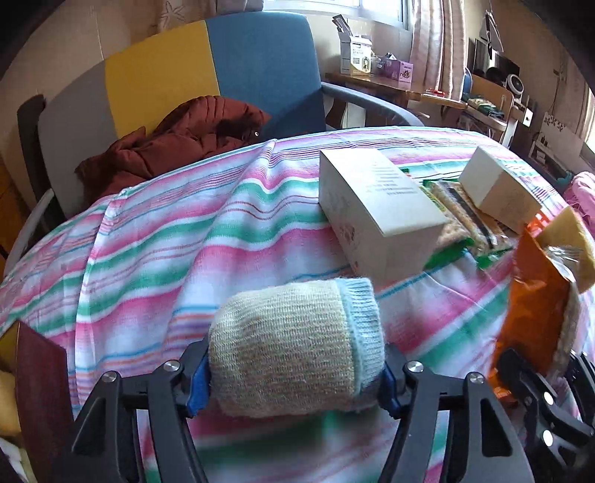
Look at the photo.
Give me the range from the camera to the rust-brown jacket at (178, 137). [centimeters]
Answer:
36.8 cm
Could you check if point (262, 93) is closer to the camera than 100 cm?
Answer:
yes
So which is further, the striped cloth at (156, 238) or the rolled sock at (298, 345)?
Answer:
the striped cloth
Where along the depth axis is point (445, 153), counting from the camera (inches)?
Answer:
10.5 in
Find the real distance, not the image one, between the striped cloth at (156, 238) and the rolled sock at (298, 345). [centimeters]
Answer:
15.7 cm
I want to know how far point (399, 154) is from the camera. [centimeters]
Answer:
25.3 cm
